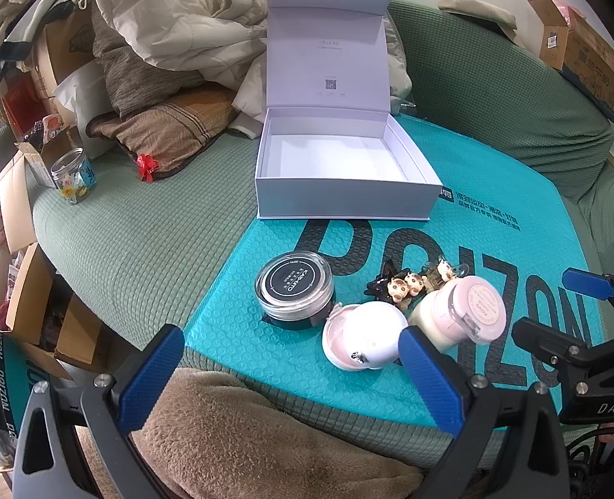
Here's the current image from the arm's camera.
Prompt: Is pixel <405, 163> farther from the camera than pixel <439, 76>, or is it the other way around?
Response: pixel <439, 76>

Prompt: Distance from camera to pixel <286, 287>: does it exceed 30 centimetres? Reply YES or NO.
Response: NO

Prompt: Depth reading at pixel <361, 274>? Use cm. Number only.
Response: 26.7

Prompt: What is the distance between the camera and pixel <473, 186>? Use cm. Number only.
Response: 39.1

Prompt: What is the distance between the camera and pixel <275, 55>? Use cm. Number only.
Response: 36.6

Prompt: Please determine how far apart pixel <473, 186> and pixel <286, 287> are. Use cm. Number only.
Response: 40.2

